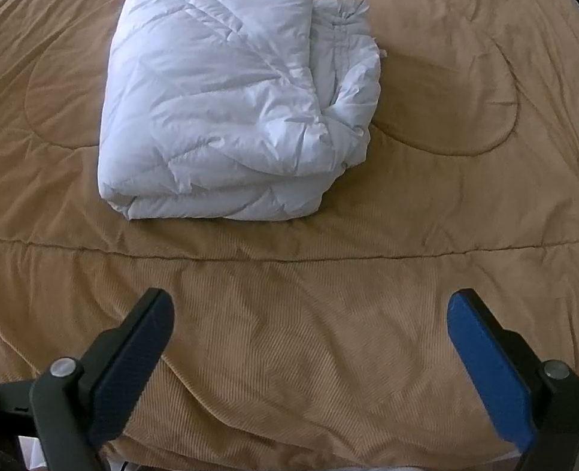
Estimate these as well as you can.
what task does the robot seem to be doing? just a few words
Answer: folding or handling quilted fabric
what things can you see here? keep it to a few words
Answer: white quilted item, brown quilted fabric, two gripper fingers
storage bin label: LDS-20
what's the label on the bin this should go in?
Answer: it should go in the bin labelled LDS-20.
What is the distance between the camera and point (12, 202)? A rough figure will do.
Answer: About 417 mm from the camera.
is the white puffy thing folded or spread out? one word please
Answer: folded
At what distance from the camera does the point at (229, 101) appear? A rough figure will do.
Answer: That's 351 mm.
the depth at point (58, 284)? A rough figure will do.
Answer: Approximately 388 mm.
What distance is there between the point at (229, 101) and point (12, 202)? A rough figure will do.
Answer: Close to 356 mm.
